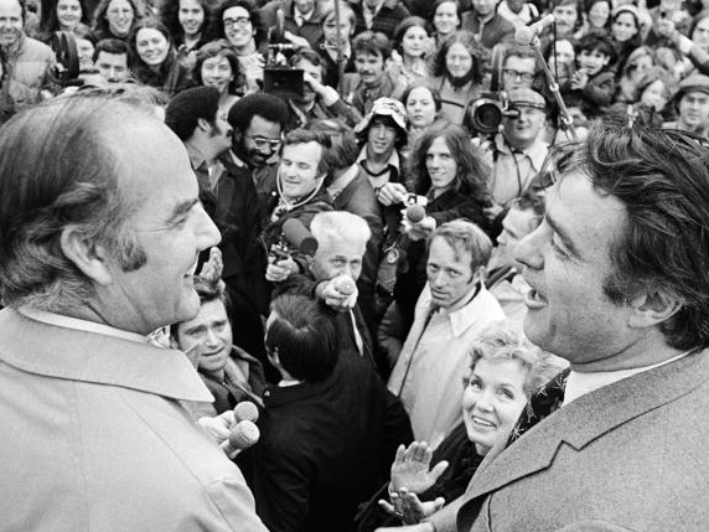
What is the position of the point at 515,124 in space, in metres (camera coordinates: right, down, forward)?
(0.89, -0.78, 4.90)

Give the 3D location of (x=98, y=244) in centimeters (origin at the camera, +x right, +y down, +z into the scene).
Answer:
(-33, -3, 116)

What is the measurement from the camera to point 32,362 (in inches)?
44.2

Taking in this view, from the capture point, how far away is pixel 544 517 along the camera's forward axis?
1.26 meters

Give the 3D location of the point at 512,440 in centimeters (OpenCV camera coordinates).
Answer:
(29, 32, 163)

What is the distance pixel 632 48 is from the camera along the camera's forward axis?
744 centimetres

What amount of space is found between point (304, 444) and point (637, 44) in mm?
6028

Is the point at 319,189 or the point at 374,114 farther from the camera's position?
the point at 374,114

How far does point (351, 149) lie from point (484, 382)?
6.56 ft

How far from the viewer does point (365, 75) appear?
243 inches

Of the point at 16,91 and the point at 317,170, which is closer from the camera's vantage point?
the point at 317,170

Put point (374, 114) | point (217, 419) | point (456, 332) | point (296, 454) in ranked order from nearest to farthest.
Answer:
1. point (217, 419)
2. point (296, 454)
3. point (456, 332)
4. point (374, 114)

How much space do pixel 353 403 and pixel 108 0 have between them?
4.75 m

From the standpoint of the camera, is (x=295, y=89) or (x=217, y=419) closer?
(x=217, y=419)

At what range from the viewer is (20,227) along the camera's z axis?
3.80 ft

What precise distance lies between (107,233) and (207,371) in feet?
6.35

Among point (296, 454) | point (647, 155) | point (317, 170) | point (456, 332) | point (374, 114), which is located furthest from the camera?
point (374, 114)

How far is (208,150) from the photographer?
4746 mm

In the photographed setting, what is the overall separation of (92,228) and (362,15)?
277 inches

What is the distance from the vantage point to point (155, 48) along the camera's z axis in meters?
5.91

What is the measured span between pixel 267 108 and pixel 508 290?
1.64 metres

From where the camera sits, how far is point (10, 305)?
1.21m

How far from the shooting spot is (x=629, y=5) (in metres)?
7.81
